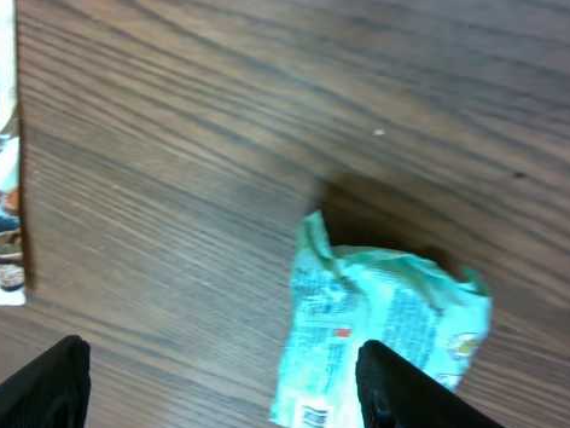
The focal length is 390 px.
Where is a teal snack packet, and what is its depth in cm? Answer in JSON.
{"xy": [372, 293], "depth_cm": 13.9}
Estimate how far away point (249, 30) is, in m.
0.148
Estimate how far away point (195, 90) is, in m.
0.163
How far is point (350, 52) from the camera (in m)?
0.141
